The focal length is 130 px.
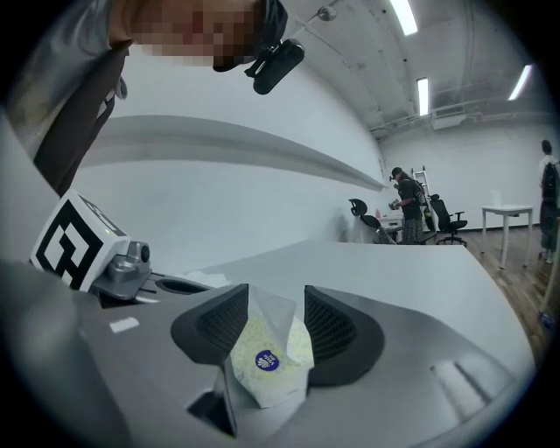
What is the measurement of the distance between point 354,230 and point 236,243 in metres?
1.156

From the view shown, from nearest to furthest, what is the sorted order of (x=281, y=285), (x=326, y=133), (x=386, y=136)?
(x=281, y=285) → (x=326, y=133) → (x=386, y=136)

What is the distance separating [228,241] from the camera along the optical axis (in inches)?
27.88

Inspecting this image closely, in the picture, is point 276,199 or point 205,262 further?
point 276,199

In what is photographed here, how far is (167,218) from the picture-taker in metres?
0.525

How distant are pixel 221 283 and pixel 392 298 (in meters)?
0.531

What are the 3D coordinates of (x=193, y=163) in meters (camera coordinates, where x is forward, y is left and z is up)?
(0.606, 0.452, 0.311)

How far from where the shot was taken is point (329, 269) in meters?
0.487

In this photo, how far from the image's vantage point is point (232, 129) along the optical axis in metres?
0.620

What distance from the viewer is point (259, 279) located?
0.473m

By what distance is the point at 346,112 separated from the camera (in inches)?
69.12

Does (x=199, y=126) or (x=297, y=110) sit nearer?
(x=199, y=126)

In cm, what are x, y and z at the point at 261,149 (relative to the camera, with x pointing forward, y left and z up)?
(86.7, 12.1, 51.2)

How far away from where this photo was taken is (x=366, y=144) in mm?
2189

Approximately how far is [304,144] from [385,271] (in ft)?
3.100

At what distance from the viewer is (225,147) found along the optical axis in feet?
2.348

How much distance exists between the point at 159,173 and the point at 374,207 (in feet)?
11.089

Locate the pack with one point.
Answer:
[266,360]
